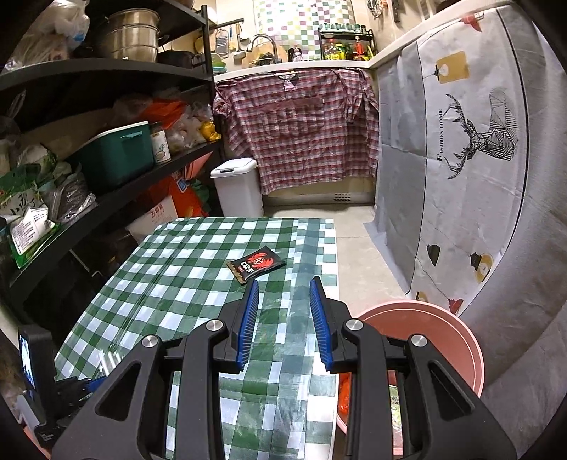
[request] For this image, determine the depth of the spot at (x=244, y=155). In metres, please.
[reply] 1.111 m from the camera.
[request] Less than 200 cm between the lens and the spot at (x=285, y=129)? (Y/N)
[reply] Y.
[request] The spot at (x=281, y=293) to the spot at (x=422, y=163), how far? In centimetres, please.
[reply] It's about 50.3 cm.
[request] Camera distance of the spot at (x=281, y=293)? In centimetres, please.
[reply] It's roughly 32.2 cm from the lens.
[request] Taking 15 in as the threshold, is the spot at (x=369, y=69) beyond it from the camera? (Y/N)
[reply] Y.
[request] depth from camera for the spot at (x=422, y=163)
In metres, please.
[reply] The depth is 0.486 m.
